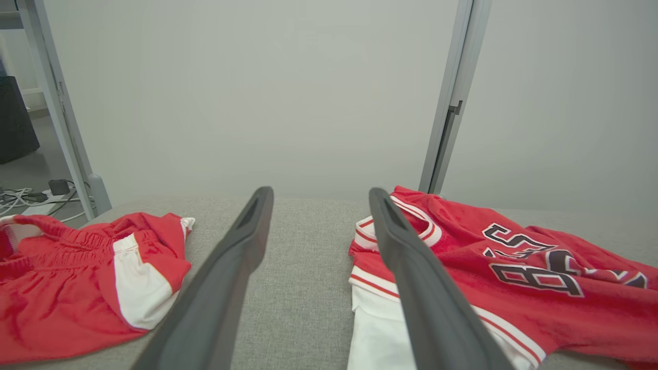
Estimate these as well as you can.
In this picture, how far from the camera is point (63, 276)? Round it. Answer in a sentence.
The depth of point (63, 276) is 22 cm.
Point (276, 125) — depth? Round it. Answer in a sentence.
The camera sees point (276, 125) at a depth of 65 cm.
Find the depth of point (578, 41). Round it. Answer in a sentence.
Point (578, 41) appears at a camera distance of 54 cm.
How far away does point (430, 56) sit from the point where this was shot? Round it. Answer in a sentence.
Point (430, 56) sits 57 cm from the camera.
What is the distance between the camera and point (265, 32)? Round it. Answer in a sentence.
Looking through the camera, point (265, 32) is about 56 cm away.
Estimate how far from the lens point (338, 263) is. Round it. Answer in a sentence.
The camera is separated from point (338, 263) by 28 cm.
